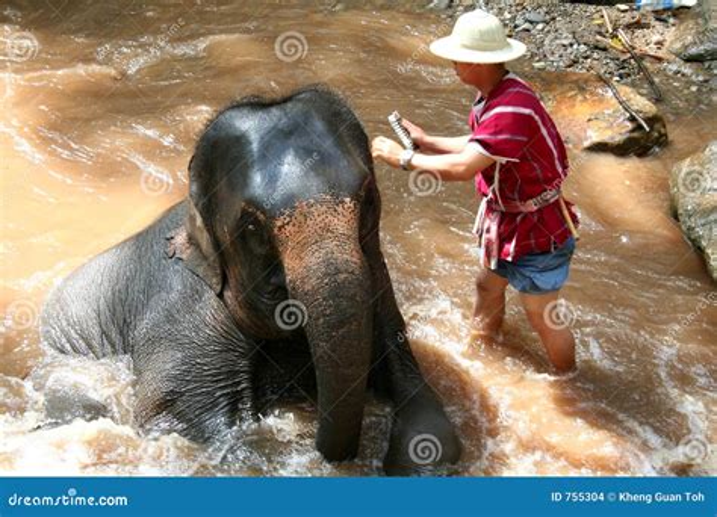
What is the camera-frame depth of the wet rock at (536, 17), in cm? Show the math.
Opposite edges: (523, 17), (546, 17)
Actual size across the view ≈ 21.4 cm
Size in pixels = 546 - 523 = 23 px
Focal length ≈ 910 px
Distance from the camera = focal length * actual size / size in pixels = 910 * 21.4 / 23 = 846.7 cm
